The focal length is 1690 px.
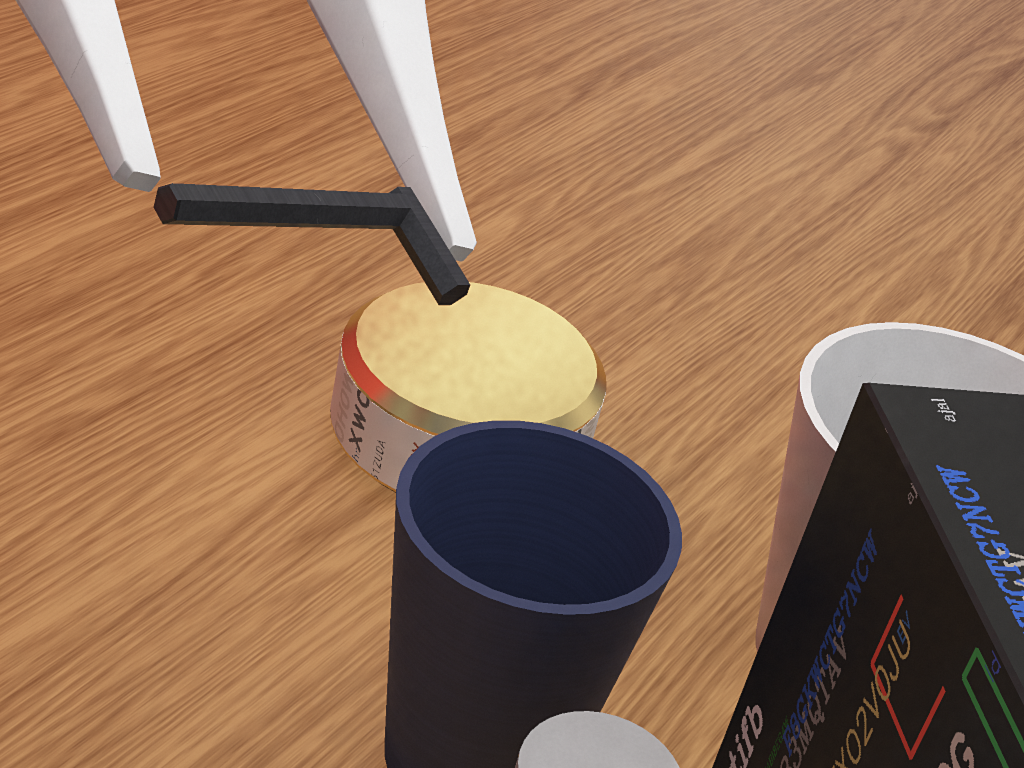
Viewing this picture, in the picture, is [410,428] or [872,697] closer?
[872,697]

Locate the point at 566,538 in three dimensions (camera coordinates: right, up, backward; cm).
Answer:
(1.4, -3.9, -43.0)

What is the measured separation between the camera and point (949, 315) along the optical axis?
2.224 ft

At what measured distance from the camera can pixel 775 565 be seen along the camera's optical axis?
0.473 m

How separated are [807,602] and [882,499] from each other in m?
0.037

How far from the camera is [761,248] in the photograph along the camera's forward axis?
2.271 feet

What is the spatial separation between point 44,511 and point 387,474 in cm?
10.1

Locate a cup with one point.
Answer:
(527, 545)

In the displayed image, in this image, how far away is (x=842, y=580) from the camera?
317 millimetres

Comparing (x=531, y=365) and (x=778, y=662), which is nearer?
(x=778, y=662)

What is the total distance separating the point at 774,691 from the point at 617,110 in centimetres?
46.4

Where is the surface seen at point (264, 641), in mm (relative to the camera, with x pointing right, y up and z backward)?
(-68, -70, -462)

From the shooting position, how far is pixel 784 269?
682 millimetres

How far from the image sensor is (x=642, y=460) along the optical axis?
1.840ft

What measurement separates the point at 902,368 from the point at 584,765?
0.227 metres

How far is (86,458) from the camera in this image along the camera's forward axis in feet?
1.666

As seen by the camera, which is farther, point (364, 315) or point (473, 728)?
point (364, 315)

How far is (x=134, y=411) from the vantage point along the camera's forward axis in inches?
20.86
